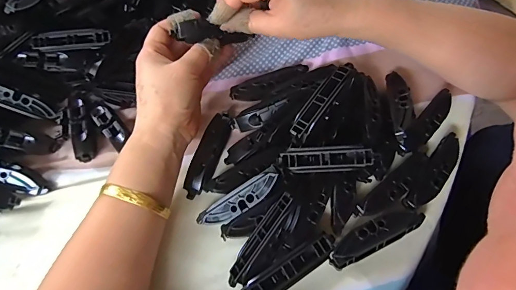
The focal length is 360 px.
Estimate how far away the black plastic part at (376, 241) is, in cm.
27.6
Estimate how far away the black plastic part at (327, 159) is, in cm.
28.6
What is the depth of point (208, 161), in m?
0.314
